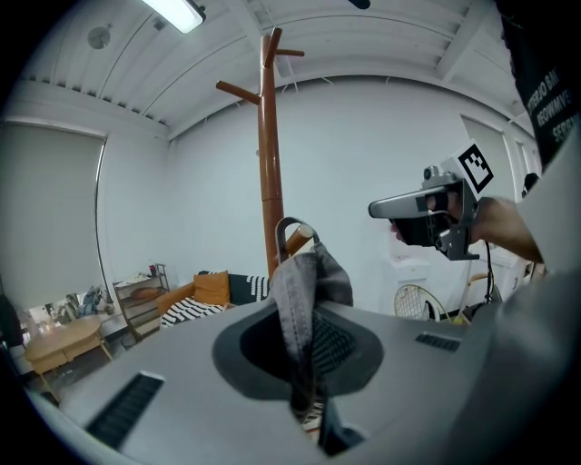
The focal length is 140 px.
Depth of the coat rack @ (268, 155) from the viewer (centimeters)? 19.5 cm
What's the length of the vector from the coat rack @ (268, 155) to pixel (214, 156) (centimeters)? 171.4 cm
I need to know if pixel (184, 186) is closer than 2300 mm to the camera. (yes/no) Yes
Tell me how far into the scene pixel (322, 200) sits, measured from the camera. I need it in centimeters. 115.1 cm
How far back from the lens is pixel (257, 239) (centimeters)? 132.7 cm
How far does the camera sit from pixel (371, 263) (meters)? 1.073 m
